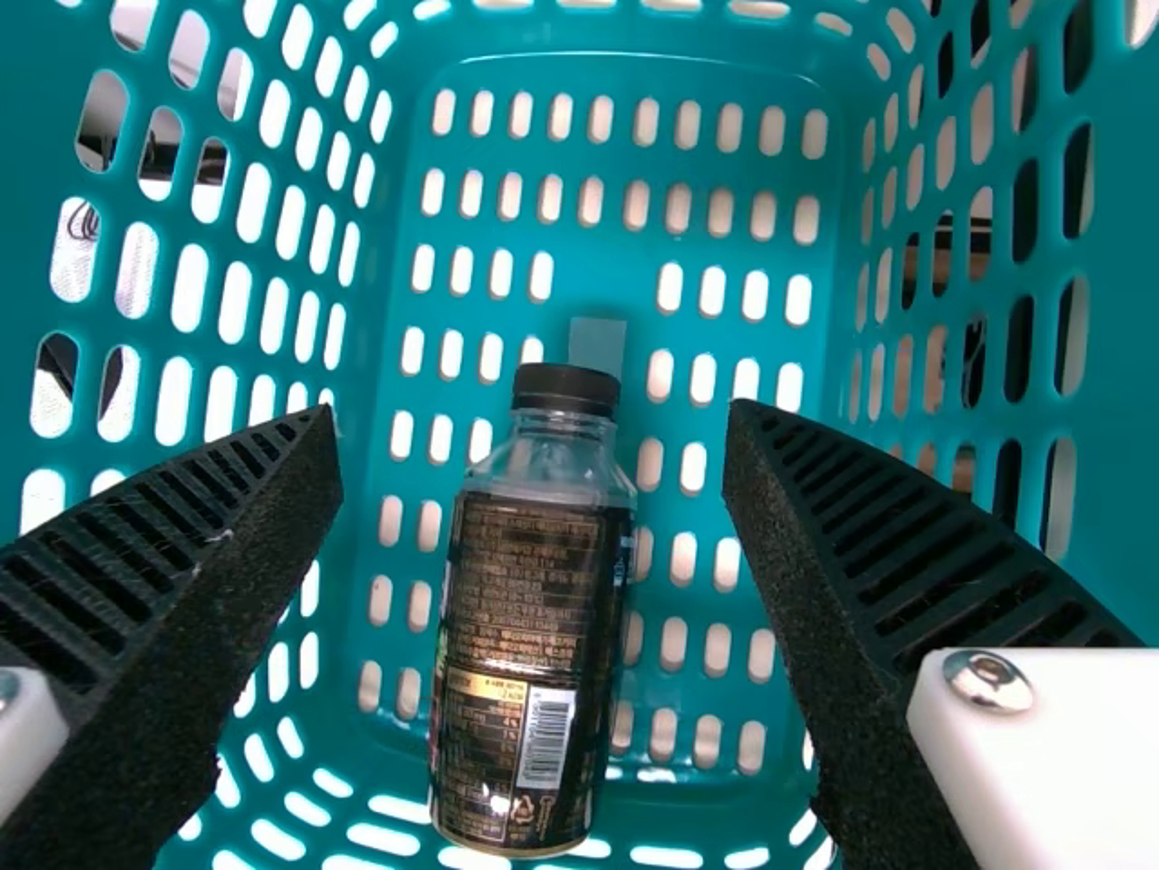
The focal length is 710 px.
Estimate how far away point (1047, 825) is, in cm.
5.6
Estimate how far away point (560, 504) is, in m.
0.232
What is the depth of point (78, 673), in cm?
7.4
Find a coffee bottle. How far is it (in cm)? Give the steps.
Pixel: (531, 671)
Edges: (443, 598), (620, 621)
Apparent size = √((620 − 443)² + (621 − 598)²) = 178 px
True size ≈ 6.1 cm
Distance from the camera = focal length × true size / apparent size = 710 × 6.1 / 178 = 24.3 cm
